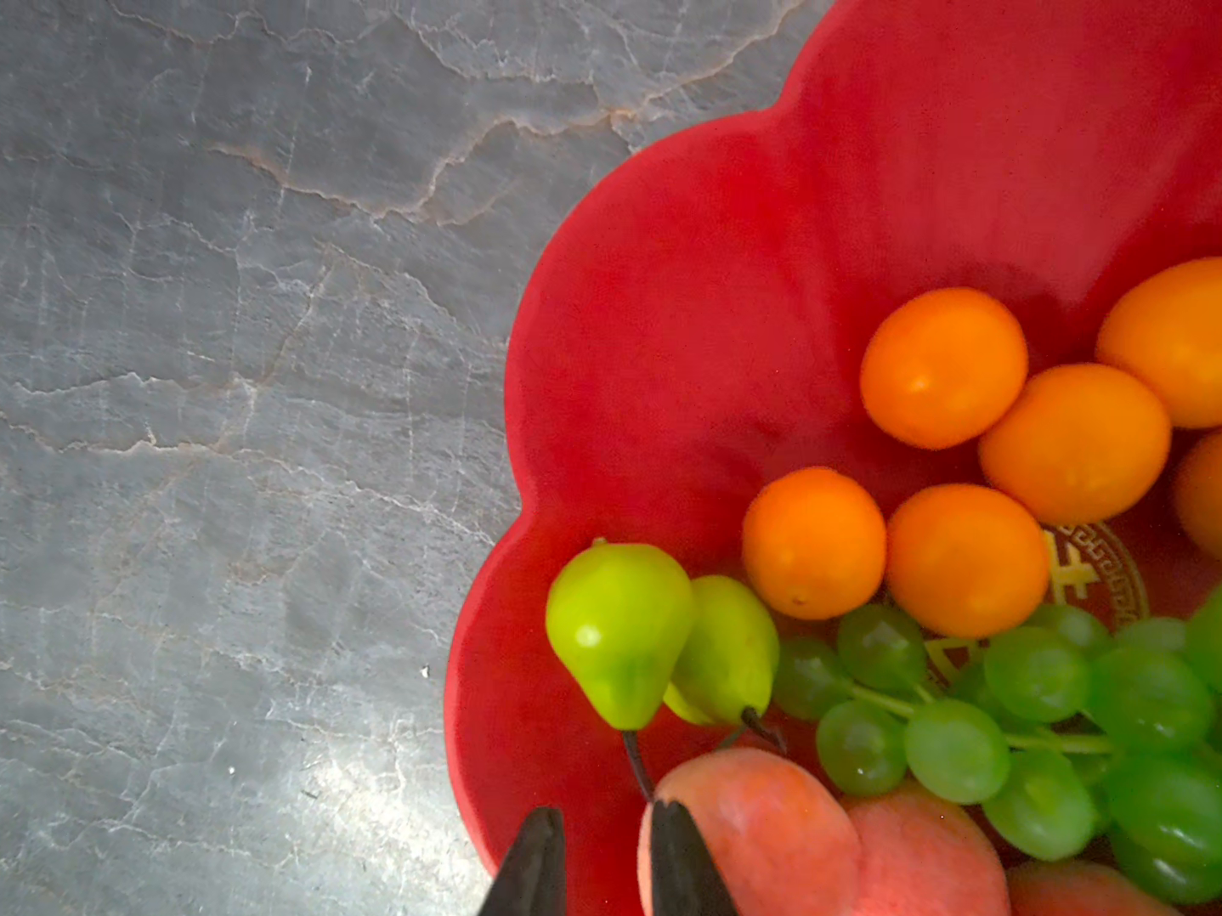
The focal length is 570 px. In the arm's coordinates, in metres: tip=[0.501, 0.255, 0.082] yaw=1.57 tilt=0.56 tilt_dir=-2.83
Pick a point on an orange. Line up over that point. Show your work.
Orange: at (1213, 327)
Where the gripper would land: (628, 750)
Offset right in the image: about 0.118 m
Offset up in the image: about 0.084 m
Image right, in the arm's axes = (cos(yaw), sin(yaw)) = (cos(1.57), sin(1.57)) = (0.001, 1.000)
Image up, in the arm's axes = (-sin(yaw), cos(yaw)) = (-1.000, 0.001)
Move = offset right * image right + offset up * image up = 0.118 * (0.001, 1.000) + 0.084 * (-1.000, 0.001) = (-0.084, 0.118) m
Goal = tip + move = (0.501, 0.255) + (-0.084, 0.118) = (0.417, 0.373) m
Distance to move = sqrt((-0.084)^2 + 0.118^2) = 0.145 m
Already lined up (within 0.02 m)? 0.145 >= 0.02, so no
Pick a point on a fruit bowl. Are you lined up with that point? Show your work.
Fruit bowl: at (1015, 150)
Where the gripper would land: (628, 750)
Offset right in the image: about 0.084 m
Offset up in the image: about 0.121 m
Image right, in the arm's axes = (cos(yaw), sin(yaw)) = (cos(1.57), sin(1.57)) = (0.001, 1.000)
Image up, in the arm's axes = (-sin(yaw), cos(yaw)) = (-1.000, 0.001)
Move = offset right * image right + offset up * image up = 0.084 * (0.001, 1.000) + 0.121 * (-1.000, 0.001) = (-0.121, 0.084) m
Goal = tip + move = (0.501, 0.255) + (-0.121, 0.084) = (0.380, 0.339) m
Distance to move = sqrt((-0.121)^2 + 0.084^2) = 0.147 m
Lined up (within 0.02 m)? 0.147 >= 0.02, so no
